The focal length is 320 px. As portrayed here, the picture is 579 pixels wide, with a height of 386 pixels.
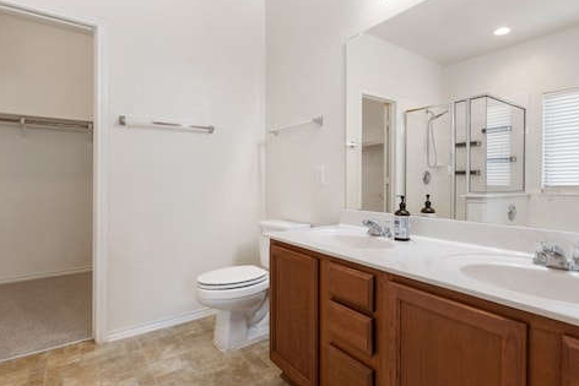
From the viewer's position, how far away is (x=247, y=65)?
2745 mm

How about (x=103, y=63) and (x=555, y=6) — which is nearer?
(x=555, y=6)

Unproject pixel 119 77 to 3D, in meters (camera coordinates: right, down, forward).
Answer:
(-1.13, -0.79, 2.25)

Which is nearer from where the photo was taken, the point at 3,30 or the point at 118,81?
the point at 118,81

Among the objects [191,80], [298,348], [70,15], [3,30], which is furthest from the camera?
[3,30]

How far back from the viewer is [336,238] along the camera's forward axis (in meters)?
1.72

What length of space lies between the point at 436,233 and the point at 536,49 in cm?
86

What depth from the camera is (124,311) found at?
2337mm

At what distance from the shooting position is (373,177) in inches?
73.3

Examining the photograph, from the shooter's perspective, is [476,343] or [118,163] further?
[118,163]

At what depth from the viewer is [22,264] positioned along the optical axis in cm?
358

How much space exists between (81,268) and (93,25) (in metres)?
2.80

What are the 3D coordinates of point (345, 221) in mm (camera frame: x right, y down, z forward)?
(366, 174, 2004)

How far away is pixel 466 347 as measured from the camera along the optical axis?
82 cm

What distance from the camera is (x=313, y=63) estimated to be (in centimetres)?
224

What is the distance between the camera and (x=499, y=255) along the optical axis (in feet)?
3.70

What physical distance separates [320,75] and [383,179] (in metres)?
0.89

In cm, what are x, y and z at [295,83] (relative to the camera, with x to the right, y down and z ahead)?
(6, -85, 245)

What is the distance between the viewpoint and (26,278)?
3599mm

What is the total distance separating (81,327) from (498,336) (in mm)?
2666

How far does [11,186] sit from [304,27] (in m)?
3.33

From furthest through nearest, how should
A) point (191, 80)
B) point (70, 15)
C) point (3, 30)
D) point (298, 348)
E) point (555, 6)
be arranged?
1. point (3, 30)
2. point (191, 80)
3. point (70, 15)
4. point (298, 348)
5. point (555, 6)

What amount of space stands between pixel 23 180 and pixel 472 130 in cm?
416
